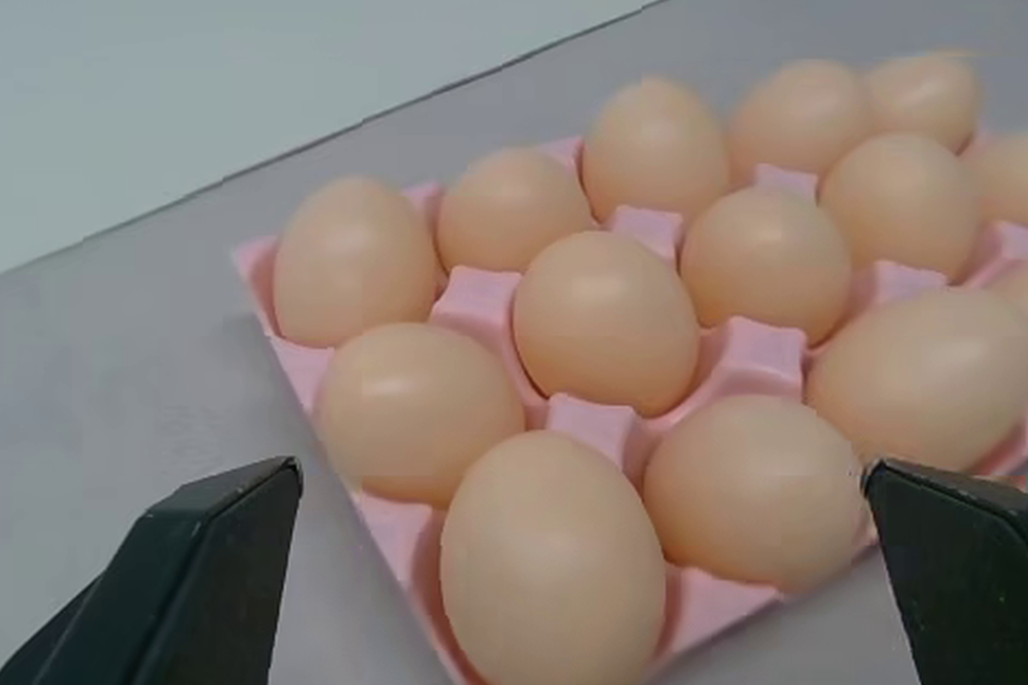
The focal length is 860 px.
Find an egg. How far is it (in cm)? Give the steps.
Pixel: (553, 572)
Endpoints: (441, 570), (664, 570)
Apparent span = 664 − 441 = 223 px
Actual span ≈ 3.7 cm
Distance = focal length × actual span ÷ apparent span = 860 × 3.7 ÷ 223 = 14.3 cm
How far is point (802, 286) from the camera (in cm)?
19.0
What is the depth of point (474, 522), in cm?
14.4
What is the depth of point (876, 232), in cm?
20.8
